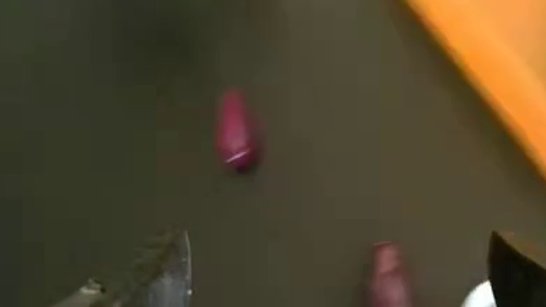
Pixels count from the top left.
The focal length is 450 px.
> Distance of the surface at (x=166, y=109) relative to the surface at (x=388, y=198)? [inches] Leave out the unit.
7.1
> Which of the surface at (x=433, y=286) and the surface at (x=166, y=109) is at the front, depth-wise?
surface at (x=433, y=286)
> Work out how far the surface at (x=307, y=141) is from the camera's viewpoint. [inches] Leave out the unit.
12.3
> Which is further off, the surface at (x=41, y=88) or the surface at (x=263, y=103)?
surface at (x=41, y=88)
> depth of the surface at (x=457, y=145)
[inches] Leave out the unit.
11.1
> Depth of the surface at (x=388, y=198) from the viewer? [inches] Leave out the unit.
11.1
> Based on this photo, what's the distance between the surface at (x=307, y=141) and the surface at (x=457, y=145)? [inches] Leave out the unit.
3.9
